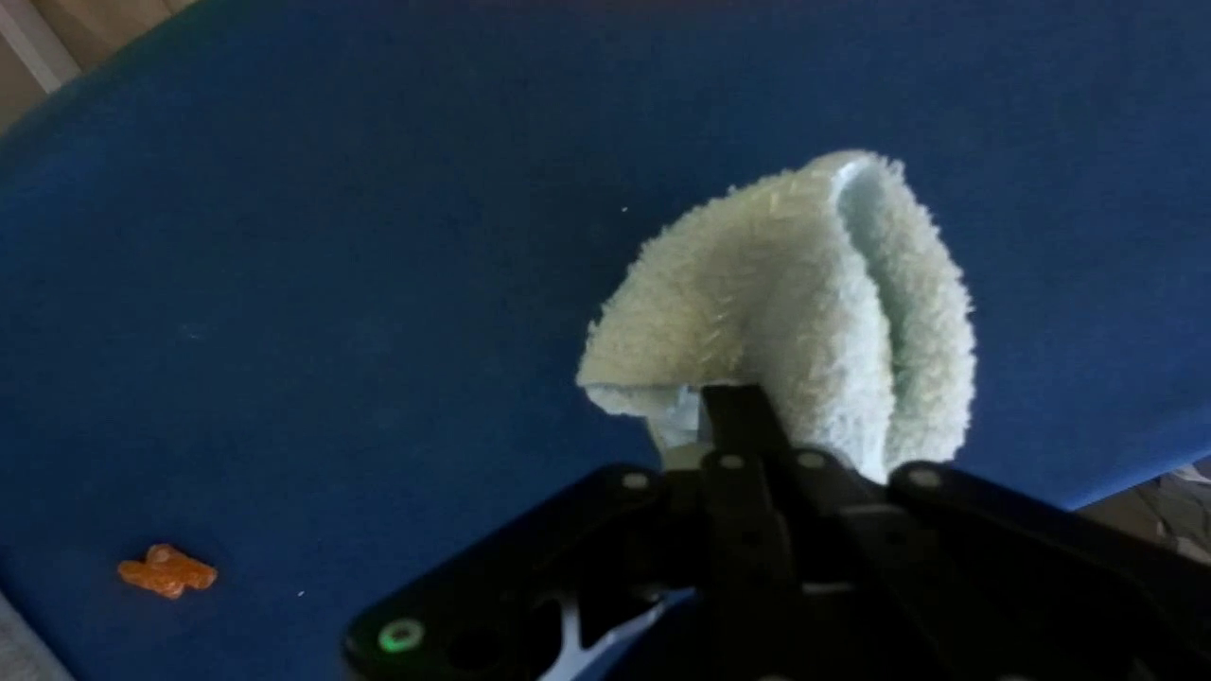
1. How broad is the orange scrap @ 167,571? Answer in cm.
Close to 2.1 cm.
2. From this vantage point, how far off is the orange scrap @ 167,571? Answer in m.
Close to 0.307 m.
